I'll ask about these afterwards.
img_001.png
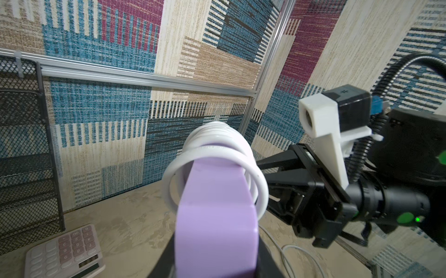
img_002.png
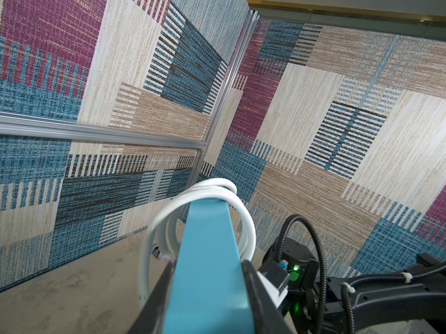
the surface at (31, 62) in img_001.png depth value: 25 cm
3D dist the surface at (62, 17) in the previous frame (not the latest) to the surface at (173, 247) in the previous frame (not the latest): 39 cm
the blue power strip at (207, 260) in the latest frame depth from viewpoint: 10 cm
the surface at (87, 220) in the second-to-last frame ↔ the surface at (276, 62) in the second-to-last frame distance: 92 cm
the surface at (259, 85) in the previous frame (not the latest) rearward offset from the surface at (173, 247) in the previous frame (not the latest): 73 cm
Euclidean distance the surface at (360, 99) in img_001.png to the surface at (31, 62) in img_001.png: 44 cm
